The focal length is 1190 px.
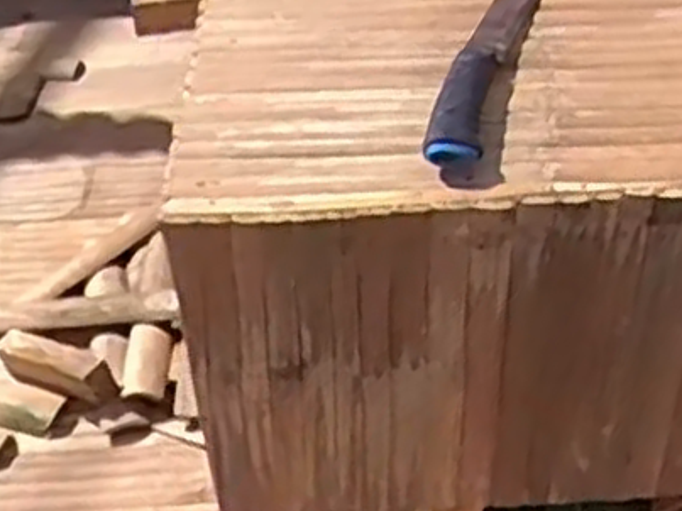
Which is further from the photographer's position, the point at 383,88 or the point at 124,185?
the point at 124,185

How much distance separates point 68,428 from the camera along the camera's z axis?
5.200 feet

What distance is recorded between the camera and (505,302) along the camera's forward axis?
0.796 m

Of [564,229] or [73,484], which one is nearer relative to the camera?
[564,229]

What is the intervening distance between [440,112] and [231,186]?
14.7 centimetres

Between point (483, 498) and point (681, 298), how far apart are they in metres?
0.238

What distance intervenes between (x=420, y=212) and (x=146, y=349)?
912 millimetres

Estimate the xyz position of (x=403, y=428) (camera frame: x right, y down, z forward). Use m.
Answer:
(0.046, 0.127, 0.874)

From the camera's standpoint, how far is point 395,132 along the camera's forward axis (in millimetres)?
811

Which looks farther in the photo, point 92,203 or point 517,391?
point 92,203

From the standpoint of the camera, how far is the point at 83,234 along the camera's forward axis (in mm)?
1884

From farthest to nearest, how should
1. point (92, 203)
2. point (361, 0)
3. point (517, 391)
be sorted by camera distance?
point (92, 203)
point (361, 0)
point (517, 391)

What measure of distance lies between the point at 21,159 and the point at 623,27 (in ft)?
4.549

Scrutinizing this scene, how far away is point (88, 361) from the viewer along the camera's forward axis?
158.3 centimetres

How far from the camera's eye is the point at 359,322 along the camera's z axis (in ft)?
2.643

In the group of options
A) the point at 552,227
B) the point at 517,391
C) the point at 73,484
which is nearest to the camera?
the point at 552,227

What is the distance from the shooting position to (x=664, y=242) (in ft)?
2.505

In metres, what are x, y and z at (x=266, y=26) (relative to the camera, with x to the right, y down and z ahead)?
(-0.058, -0.180, 0.928)

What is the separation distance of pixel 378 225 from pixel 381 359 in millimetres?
122

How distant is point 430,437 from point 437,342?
9.7 centimetres

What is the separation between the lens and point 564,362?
840 millimetres

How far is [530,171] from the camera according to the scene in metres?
0.774

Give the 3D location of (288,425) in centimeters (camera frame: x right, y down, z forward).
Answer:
(-3.8, 12.3, 86.9)
